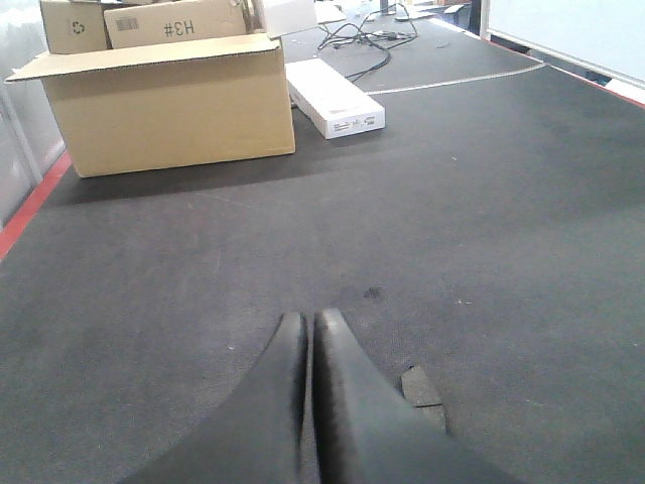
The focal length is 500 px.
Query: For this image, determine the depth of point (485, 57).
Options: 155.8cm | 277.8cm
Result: 155.8cm
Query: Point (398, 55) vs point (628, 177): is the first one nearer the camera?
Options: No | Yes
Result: No
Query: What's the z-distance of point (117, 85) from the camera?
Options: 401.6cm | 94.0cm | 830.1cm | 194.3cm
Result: 94.0cm
